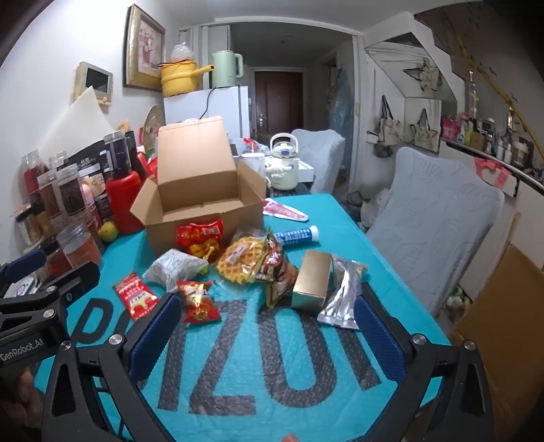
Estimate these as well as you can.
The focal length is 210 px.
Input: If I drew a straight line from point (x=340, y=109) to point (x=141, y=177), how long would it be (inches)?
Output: 83.3 inches
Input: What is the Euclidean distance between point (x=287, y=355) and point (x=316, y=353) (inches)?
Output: 1.4 inches
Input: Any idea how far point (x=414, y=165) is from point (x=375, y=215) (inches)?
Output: 42.2 inches
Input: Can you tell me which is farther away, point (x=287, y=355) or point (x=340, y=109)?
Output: point (x=340, y=109)
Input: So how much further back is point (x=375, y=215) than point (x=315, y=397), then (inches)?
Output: 54.3 inches
